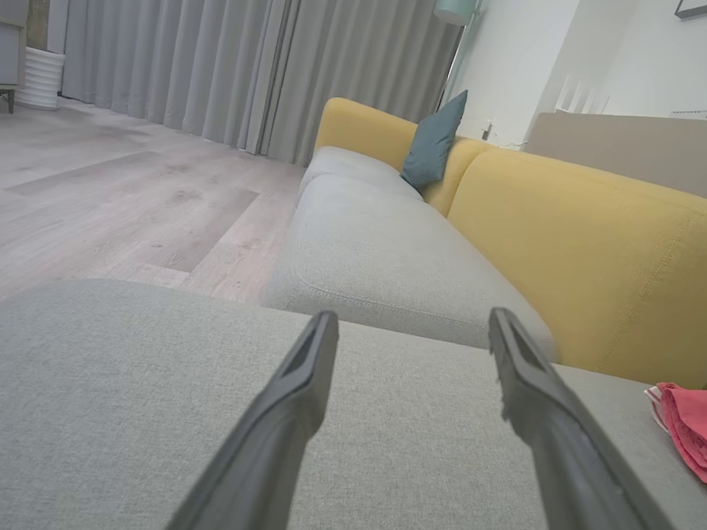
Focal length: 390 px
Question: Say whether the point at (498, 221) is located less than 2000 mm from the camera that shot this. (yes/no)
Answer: yes

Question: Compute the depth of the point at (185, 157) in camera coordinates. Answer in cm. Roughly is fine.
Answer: 270

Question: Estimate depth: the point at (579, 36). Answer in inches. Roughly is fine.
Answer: 65

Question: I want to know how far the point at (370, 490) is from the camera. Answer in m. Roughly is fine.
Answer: 0.25

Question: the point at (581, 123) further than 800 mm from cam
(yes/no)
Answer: yes

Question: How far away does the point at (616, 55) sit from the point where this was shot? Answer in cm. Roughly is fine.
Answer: 168

